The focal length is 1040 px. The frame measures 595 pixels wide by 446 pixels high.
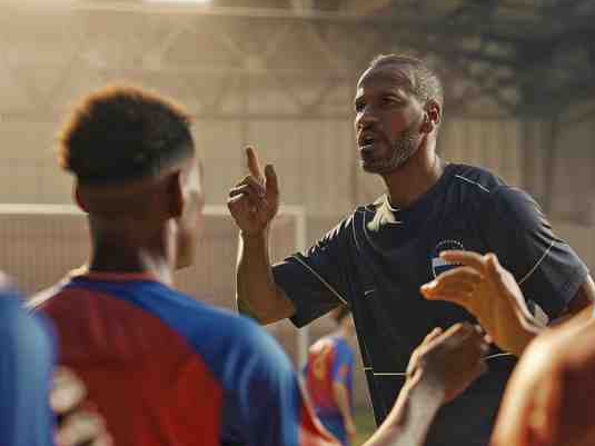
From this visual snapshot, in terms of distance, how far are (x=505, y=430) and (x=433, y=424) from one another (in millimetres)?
2633

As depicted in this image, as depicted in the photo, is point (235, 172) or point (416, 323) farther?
point (235, 172)

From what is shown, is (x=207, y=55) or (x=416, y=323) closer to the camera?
(x=416, y=323)

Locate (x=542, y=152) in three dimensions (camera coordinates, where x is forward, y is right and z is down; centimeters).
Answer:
(2178, 520, -149)

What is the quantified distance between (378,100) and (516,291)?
2.20 metres

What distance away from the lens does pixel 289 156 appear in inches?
855

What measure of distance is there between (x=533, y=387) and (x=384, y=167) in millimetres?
2965

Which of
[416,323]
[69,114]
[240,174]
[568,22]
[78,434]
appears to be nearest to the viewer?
[78,434]

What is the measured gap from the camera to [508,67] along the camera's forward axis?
21811 mm

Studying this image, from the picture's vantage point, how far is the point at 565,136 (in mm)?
21457

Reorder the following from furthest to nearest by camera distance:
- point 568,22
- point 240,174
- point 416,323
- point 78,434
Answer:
1. point 240,174
2. point 568,22
3. point 416,323
4. point 78,434

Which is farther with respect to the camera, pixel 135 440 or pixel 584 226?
pixel 584 226

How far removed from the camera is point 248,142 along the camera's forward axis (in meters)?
22.0

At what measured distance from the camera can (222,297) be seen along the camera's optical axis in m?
14.2

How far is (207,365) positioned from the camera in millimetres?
1831

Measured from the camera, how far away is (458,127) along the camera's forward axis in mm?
21950

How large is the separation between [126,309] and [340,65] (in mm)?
18295

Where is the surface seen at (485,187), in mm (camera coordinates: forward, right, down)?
(3910, 715, -135)

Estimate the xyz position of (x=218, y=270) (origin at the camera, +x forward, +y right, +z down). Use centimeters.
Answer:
(1410, -107, 65)

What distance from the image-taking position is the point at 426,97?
14.1 feet

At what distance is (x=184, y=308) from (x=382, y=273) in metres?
2.18

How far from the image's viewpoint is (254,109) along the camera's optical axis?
21.8 meters

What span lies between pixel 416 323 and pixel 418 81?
105 centimetres
